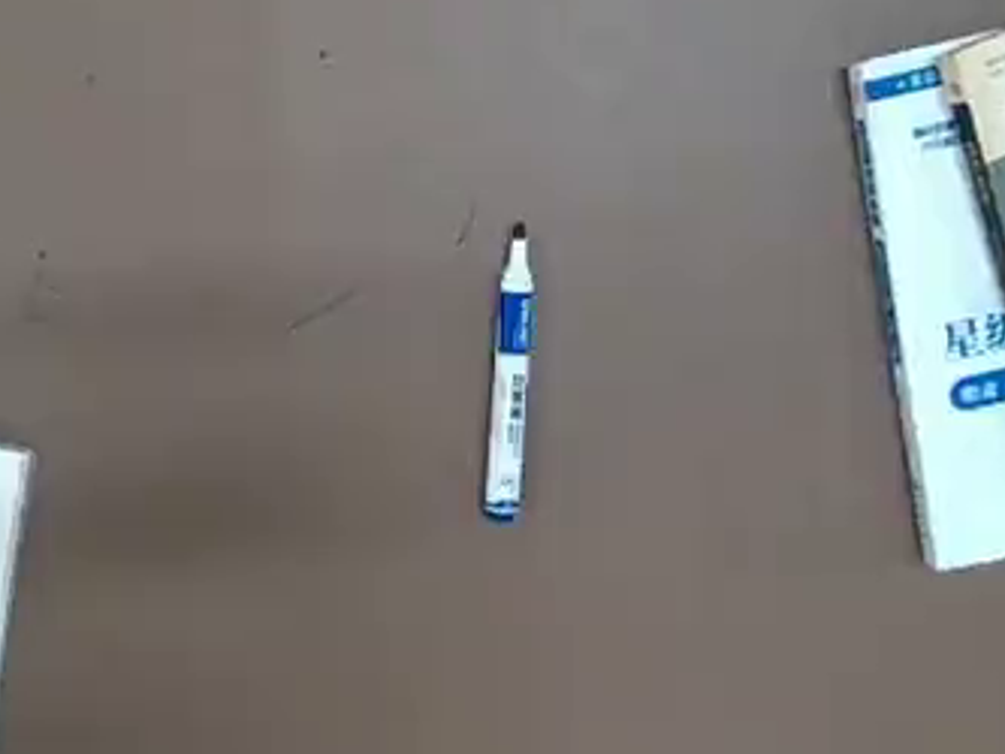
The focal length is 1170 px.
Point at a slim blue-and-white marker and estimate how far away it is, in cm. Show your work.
Pixel: (517, 285)
Edge pixels: (500, 520), (523, 225)
Span in pixels = √((523 − 500)² + (520 − 225)²) = 296 px
Physical span ≈ 13.5 cm
Distance from the camera = focal length × physical span ÷ span in pixels = 1170 × 13.5 ÷ 296 = 53.4 cm
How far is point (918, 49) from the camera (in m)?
0.50
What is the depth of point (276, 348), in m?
0.54
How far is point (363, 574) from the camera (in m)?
0.56
